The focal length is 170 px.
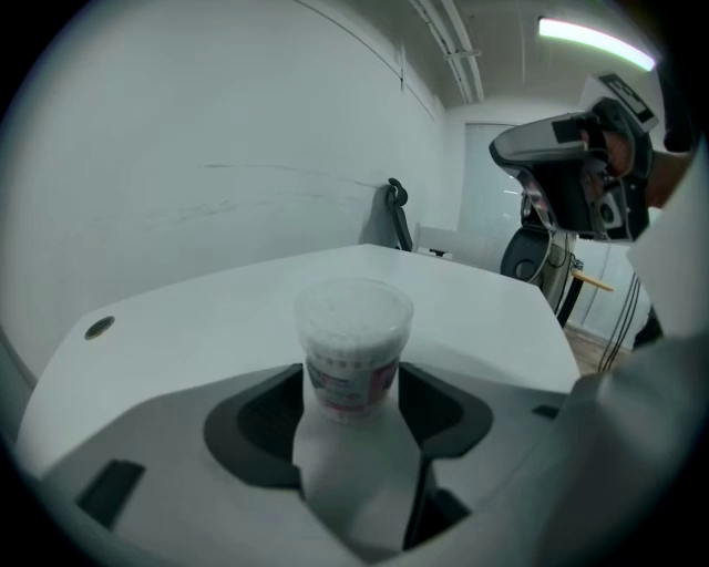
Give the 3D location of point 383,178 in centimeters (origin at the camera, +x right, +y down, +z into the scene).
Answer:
(21.2, -73.3, 104.9)

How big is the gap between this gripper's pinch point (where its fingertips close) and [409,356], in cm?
6.2

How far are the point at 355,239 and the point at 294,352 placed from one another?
3.056 ft

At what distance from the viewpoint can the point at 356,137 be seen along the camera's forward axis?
768mm

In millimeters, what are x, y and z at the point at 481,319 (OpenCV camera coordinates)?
(180, 51, 200)

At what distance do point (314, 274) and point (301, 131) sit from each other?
68.8 cm

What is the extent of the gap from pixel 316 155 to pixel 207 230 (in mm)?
558

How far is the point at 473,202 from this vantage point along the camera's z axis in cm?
189.9

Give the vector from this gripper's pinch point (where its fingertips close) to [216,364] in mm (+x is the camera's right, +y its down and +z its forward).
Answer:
(-137, 23, 12)

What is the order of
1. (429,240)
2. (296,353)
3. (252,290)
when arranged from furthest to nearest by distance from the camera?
(429,240), (252,290), (296,353)

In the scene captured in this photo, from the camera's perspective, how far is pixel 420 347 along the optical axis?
0.159 metres

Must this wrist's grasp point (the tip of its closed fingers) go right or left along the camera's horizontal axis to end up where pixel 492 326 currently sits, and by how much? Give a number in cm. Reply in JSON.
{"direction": "right", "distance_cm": 18.1}

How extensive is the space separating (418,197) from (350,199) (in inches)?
39.39

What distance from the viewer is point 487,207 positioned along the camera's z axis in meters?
1.810

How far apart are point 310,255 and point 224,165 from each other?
44.9cm

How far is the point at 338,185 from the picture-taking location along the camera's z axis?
31.32 inches

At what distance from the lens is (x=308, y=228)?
74.8 cm

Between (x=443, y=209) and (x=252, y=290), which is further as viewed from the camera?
(x=443, y=209)

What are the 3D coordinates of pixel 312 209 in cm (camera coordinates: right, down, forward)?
(-19.0, -34.6, 73.5)

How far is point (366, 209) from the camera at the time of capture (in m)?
1.008

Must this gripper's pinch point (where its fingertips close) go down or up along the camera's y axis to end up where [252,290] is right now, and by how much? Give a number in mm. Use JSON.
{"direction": "up", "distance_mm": 41}

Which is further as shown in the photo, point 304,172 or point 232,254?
point 304,172

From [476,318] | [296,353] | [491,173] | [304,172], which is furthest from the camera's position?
[491,173]

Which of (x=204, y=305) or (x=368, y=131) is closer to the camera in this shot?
(x=204, y=305)

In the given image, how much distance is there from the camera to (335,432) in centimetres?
8.9

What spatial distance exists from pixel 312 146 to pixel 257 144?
0.257m

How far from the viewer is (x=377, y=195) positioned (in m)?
1.047
